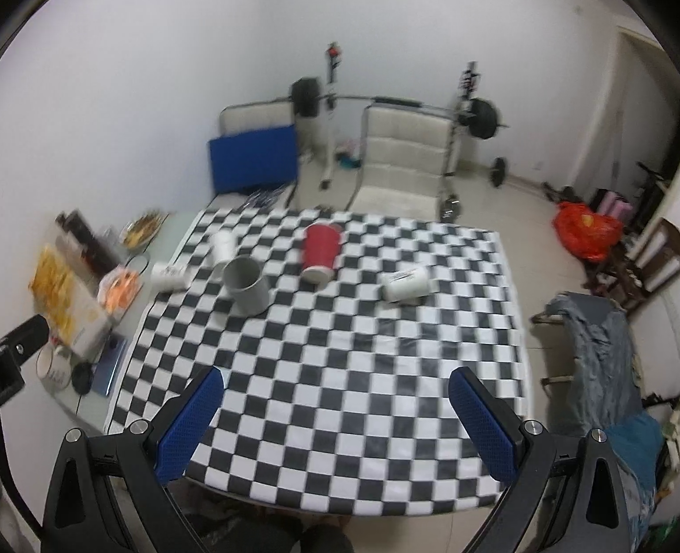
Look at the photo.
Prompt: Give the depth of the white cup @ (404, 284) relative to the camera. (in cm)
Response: 53.2 cm

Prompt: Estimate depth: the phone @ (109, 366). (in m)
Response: 0.448 m

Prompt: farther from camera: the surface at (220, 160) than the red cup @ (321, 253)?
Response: Yes

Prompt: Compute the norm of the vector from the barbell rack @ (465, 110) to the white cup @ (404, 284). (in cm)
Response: 185.6 cm

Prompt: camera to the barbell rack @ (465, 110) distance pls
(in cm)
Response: 161.4 cm

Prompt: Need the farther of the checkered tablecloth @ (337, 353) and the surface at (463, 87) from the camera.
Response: The surface at (463, 87)

